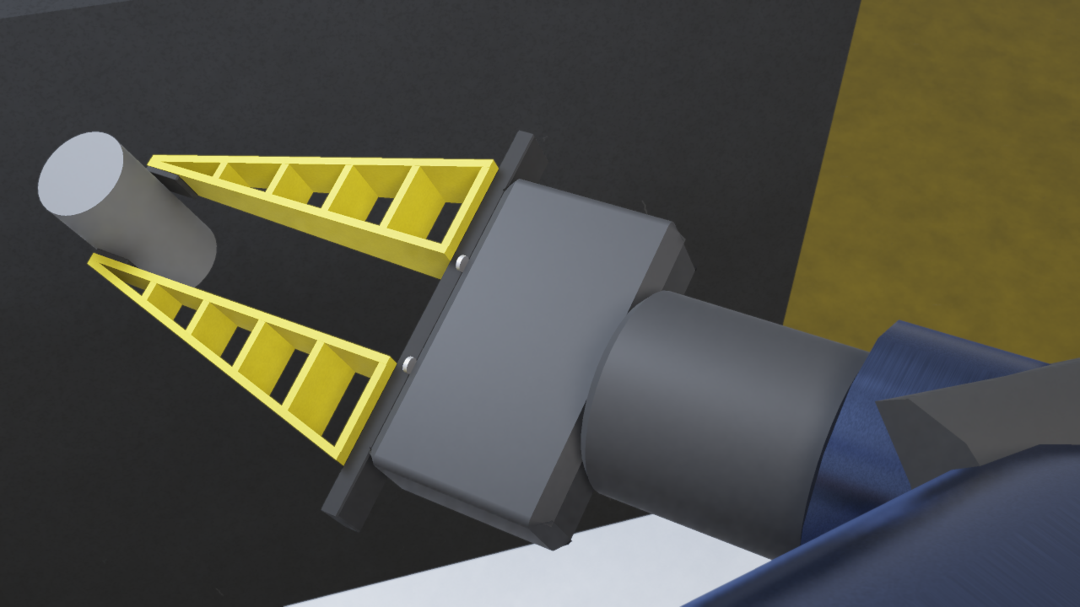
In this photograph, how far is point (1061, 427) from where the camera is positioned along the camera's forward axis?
0.919ft

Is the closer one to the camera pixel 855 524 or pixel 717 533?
pixel 855 524

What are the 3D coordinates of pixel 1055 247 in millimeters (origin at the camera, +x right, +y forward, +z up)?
(812, 2152, 88)

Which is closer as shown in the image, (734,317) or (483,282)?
(734,317)

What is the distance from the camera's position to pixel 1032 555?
8.58 inches

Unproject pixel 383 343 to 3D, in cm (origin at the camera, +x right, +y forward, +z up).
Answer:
(-10.9, 95.6, -2.8)

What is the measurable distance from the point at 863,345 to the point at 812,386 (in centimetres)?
170.7

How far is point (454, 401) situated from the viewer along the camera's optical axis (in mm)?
376

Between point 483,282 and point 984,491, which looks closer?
point 984,491

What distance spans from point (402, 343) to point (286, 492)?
168 millimetres

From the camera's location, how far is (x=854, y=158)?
7.508 feet

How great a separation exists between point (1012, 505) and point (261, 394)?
0.753 ft

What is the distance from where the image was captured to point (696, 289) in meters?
1.023

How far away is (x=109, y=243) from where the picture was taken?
1.450 feet

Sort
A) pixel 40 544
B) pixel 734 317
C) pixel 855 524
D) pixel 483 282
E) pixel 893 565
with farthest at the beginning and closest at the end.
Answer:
pixel 40 544, pixel 483 282, pixel 734 317, pixel 855 524, pixel 893 565

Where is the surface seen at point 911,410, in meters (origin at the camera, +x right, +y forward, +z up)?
(0.081, 0.296, -0.023)

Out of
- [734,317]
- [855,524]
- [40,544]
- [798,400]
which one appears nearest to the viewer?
[855,524]

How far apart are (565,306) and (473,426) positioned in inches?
1.64

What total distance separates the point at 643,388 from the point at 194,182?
0.187m

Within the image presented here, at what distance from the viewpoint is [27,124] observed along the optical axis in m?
0.744

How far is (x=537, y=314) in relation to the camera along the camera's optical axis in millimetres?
380

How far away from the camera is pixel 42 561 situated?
39.55 inches

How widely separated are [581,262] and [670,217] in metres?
0.582
